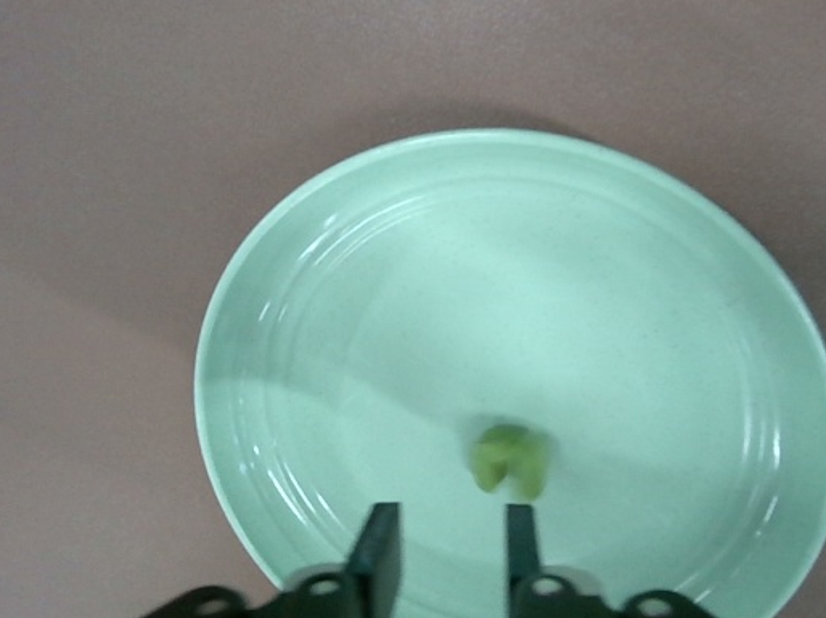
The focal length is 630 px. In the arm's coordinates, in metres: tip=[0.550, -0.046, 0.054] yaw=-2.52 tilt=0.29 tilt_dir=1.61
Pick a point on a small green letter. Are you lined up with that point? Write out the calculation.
Small green letter: at (510, 458)
Where the gripper would land: (479, 472)
Error right in the picture ≈ 0.011 m
Error up in the picture ≈ 0.008 m
Picture right, in the arm's axes = (cos(yaw), sin(yaw)) = (cos(-2.52), sin(-2.52)) = (-0.813, -0.582)
Picture up, in the arm's axes = (-sin(yaw), cos(yaw)) = (0.582, -0.813)
Move = error right × picture right + error up × picture up = 0.011 × (-0.813, -0.582) + 0.008 × (0.582, -0.813) = (-0.004, -0.013) m
New position = tip + move = (0.550, -0.046) + (-0.004, -0.013) = (0.546, -0.059) m
Distance to move = √((-0.004)² + (-0.013)²) = 0.014 m
Lined up (within 0.02 m)? 0.014 < 0.02, so yes
